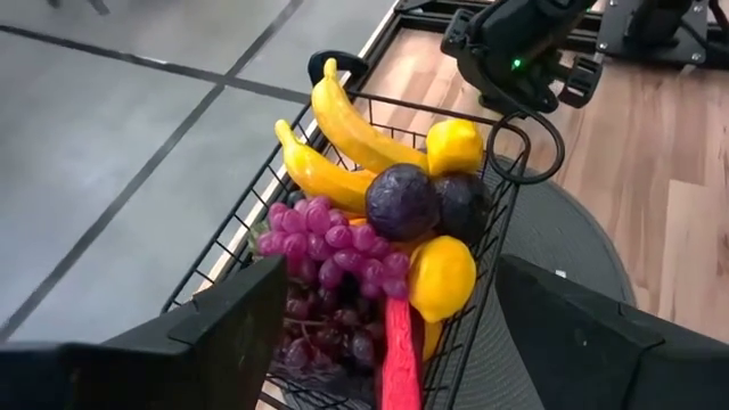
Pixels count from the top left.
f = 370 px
The spot at (25, 67) lies at roughly 7.8 ft from the camera.
The spot at (68, 205) lies at roughly 5.6 ft from the camera.
The spot at (321, 38) lies at roughly 6.9 ft from the camera.
The spot at (437, 101) lies at roughly 1.7 ft from the camera.
The spot at (168, 128) lies at roughly 6.2 ft from the camera.
